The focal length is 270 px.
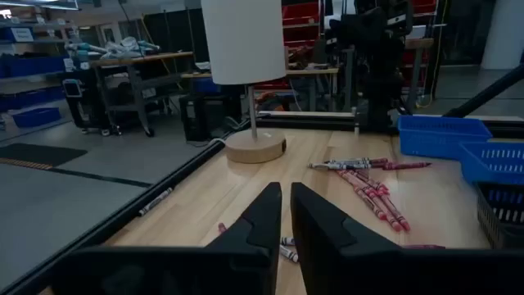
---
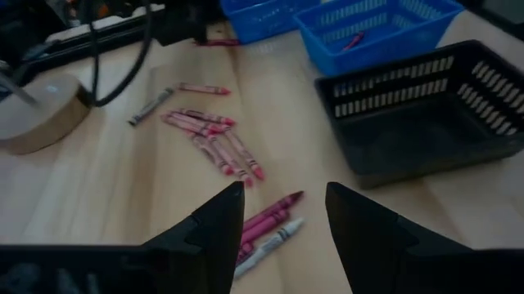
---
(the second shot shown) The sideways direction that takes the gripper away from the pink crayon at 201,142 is right.
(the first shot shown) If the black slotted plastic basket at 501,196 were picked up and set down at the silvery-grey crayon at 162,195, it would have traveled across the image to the left.
